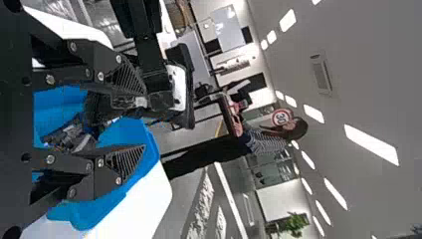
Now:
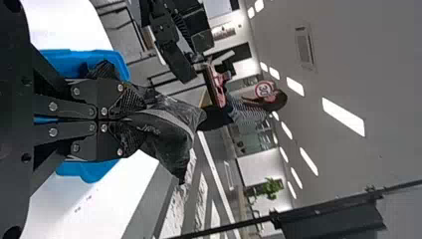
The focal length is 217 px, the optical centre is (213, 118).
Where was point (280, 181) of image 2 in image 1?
[304, 216]
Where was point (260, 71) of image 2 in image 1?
[276, 99]
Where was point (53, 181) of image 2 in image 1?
[40, 228]
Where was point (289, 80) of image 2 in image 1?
[306, 107]
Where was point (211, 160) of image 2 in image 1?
[229, 193]
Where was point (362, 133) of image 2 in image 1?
[396, 162]
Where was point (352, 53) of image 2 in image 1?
[373, 77]
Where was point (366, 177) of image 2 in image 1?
[408, 214]
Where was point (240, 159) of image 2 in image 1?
[259, 191]
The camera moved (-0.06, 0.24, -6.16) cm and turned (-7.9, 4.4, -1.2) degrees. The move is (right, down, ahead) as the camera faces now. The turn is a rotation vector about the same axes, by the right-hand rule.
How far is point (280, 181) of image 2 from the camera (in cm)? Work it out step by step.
In image 1: (304, 216)
Lens distortion: small
Corrected for the turn = (304, 216) rotated by (7.9, -4.4, 1.2) degrees = (279, 181)
Disparity in x = 279 - 280 = -1 px, too small to triangulate
Depth ≈ 683.4 cm
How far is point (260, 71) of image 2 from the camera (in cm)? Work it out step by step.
In image 1: (276, 99)
Lens distortion: small
Corrected for the turn = (276, 99) rotated by (7.9, -4.4, 1.2) degrees = (260, 70)
Disparity in y = 70 - 71 = -1 px, too small to triangulate
Depth ≈ 646.3 cm
